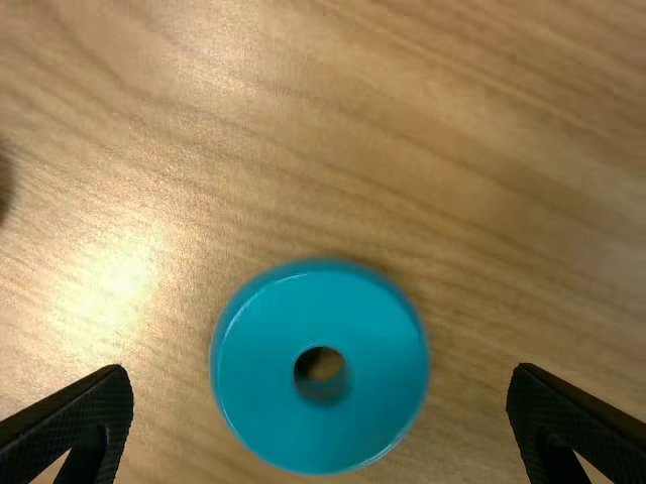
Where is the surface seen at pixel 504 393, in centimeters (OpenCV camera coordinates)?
(6.1, 4.9, 12.6)

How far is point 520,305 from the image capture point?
12.5 cm

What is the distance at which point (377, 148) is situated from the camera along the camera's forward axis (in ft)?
0.400

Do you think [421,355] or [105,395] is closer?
[105,395]

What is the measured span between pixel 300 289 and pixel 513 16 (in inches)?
4.25

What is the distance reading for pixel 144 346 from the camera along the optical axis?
0.123m

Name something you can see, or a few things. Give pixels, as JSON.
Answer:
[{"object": "light blue ring", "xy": [263, 408]}]

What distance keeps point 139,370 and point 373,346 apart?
0.244 feet

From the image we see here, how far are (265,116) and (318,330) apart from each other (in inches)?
2.62

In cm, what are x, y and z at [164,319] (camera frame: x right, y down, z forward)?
(-4.8, 2.4, 12.2)

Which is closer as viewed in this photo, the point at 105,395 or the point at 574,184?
the point at 105,395

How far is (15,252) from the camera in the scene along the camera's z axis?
0.396 ft

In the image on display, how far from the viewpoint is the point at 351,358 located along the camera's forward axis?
4.13 inches

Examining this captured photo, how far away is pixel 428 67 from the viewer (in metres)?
0.121

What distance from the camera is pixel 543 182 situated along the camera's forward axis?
4.86 inches

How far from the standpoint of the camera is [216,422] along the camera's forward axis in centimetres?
12.4

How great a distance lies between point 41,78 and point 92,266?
0.060 meters

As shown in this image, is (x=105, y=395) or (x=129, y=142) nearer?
(x=105, y=395)
